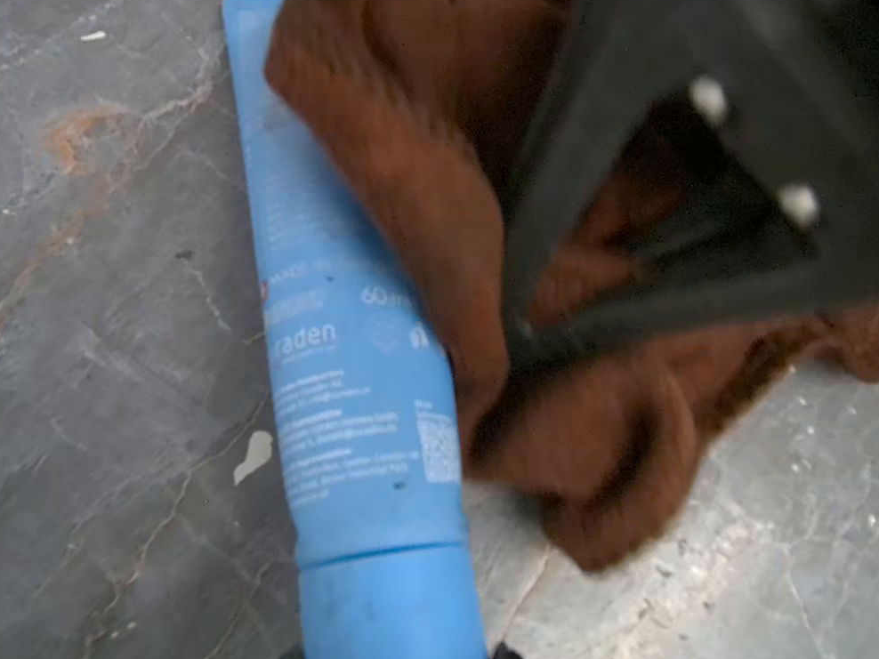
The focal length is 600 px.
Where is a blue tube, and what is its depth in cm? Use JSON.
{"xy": [362, 385], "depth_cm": 9.5}
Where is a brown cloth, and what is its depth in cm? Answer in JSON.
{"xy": [415, 40], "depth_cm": 11.4}
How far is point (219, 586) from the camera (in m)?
0.12
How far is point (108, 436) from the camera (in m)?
0.13
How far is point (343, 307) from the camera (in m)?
0.10
